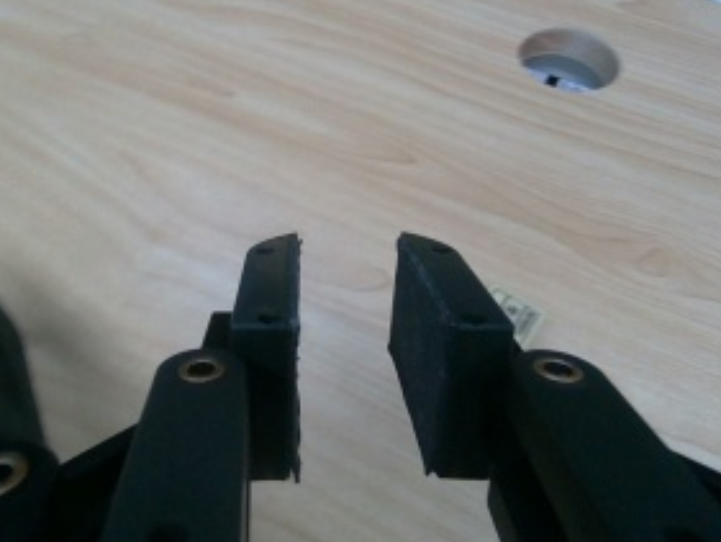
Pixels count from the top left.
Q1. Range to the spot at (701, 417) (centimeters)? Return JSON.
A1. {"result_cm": 20.5}

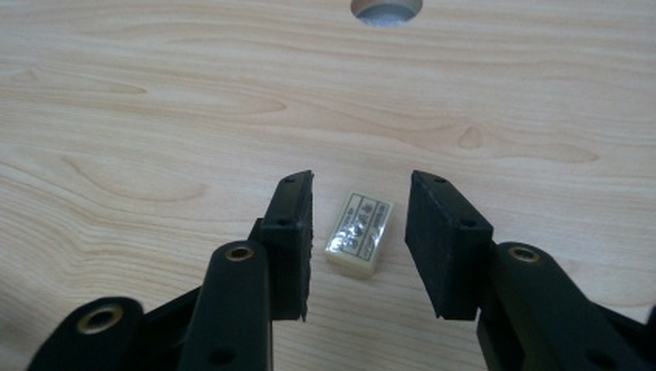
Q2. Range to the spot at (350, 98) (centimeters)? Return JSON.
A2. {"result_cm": 19.7}

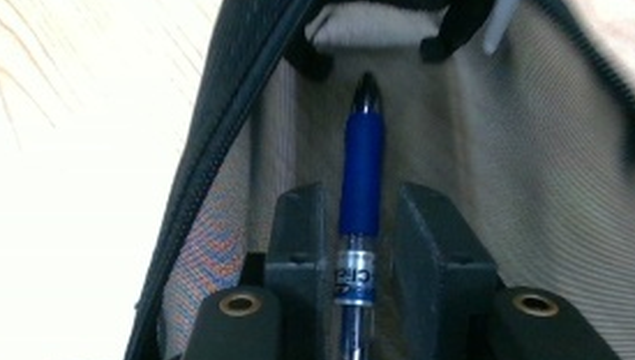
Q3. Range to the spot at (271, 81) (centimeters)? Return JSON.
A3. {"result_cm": 17.1}

